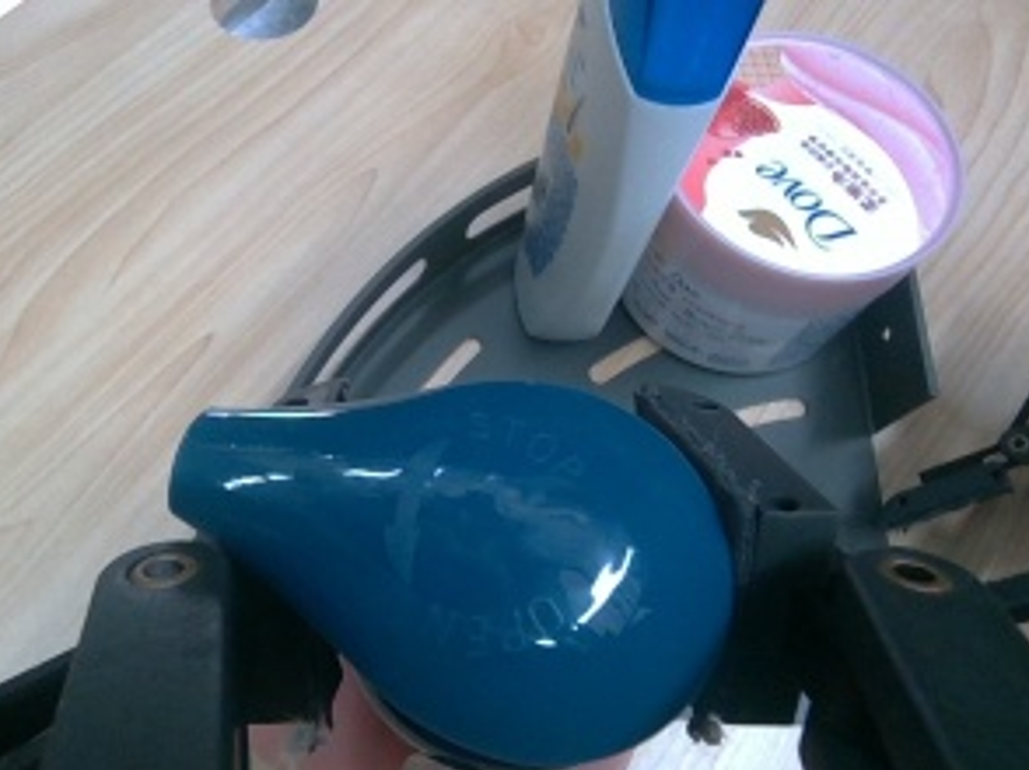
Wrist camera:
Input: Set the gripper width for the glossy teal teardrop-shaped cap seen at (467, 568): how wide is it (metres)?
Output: approximately 0.046 metres
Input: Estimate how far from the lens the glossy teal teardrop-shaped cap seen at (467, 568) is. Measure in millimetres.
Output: approximately 73 millimetres
